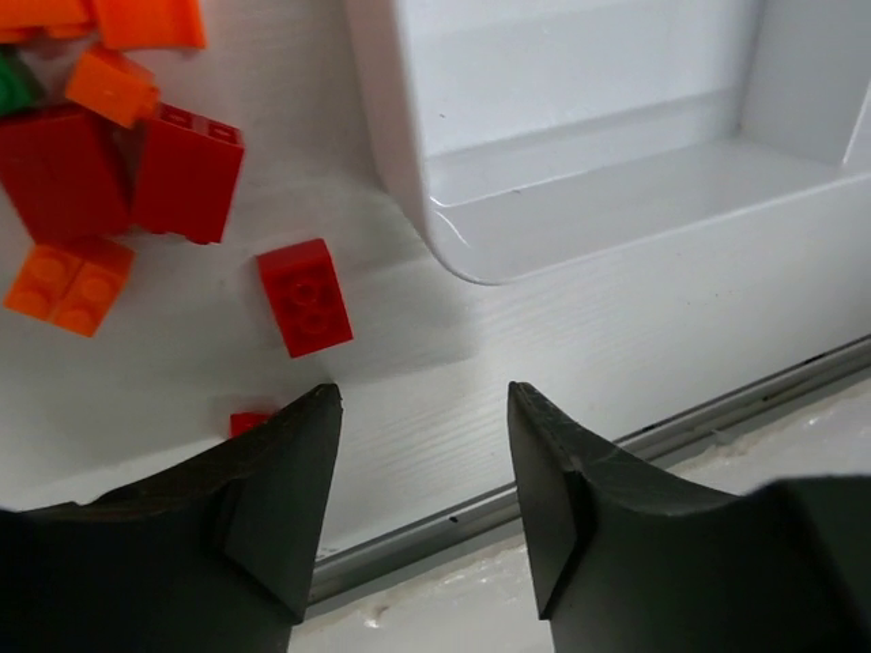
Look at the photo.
- How far off is the small green square brick at (25,95) from whoever took this picture? Measure in inches. Digits only.
= 3.4
- Determine the left-right offset of the small green square brick at (25,95) from the fingertips. Measure in inches.
= 2.4 to the left
